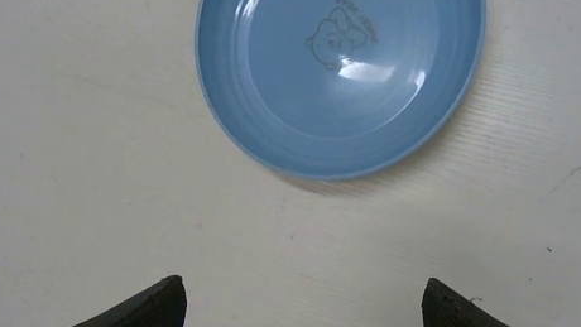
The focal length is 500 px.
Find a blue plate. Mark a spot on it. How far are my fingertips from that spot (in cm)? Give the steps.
Where the fingertips would meet: at (302, 288), depth ≈ 14.9 cm
Blue plate: at (341, 29), depth ≈ 34.9 cm
Forward = object depth - fingertip depth = 34.9 - 14.9 = 20.0 cm
Right of the fingertips ≈ 1.9 cm
Down from the fingertips ≈ -16.1 cm
Straight-line distance = sqrt(forward^2 + right^2 + down^2) = sqrt(20.0^2 + 1.9^2 + (-16.1)^2) = 25.7 cm
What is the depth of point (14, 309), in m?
0.445
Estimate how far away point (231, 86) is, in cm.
36.3
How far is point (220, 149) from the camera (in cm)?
38.6
